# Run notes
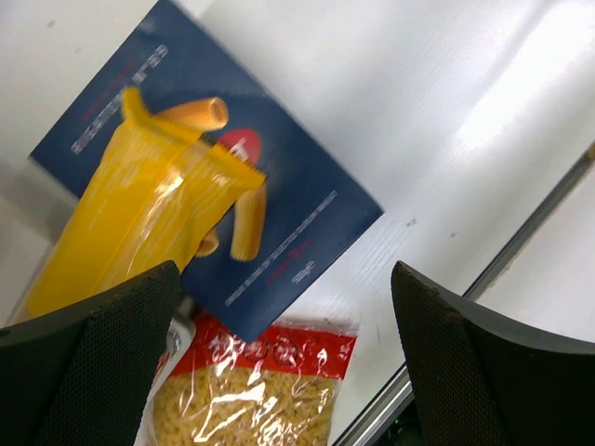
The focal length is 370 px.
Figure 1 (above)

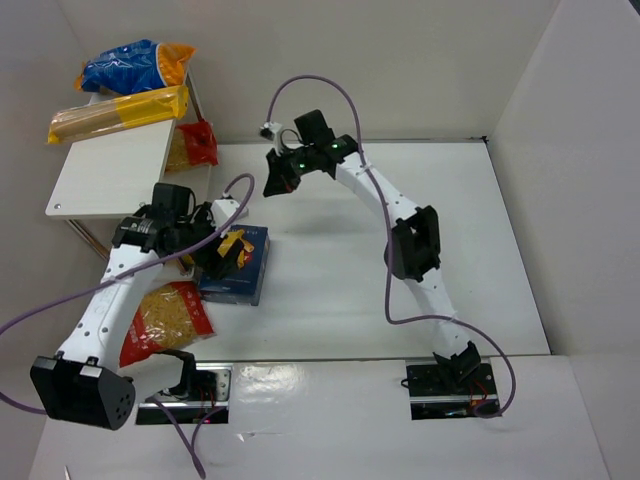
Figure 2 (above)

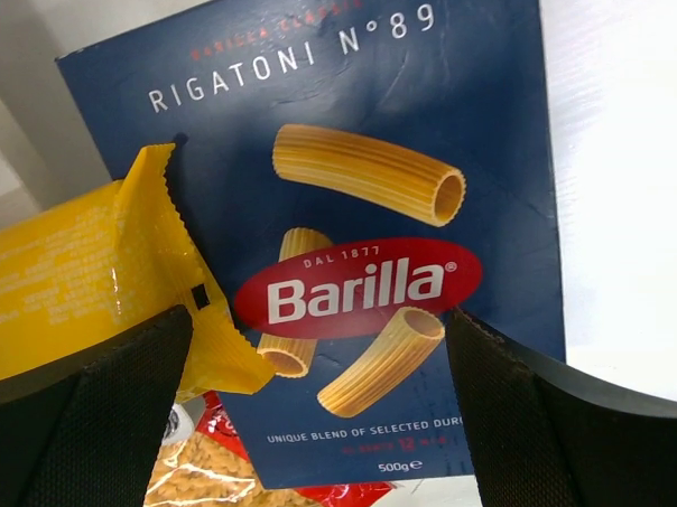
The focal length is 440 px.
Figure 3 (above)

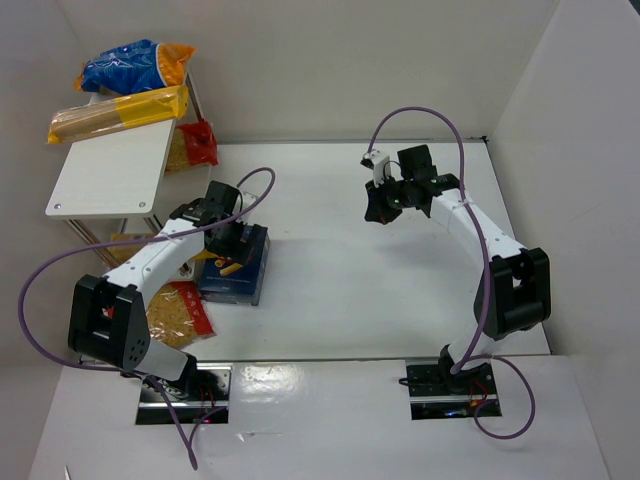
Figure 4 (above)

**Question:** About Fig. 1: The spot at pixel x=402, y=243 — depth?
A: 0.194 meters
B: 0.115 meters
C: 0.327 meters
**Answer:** C

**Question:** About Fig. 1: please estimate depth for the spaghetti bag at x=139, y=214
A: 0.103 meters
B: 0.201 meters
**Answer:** B

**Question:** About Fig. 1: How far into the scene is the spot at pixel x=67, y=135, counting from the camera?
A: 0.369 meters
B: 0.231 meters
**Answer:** B

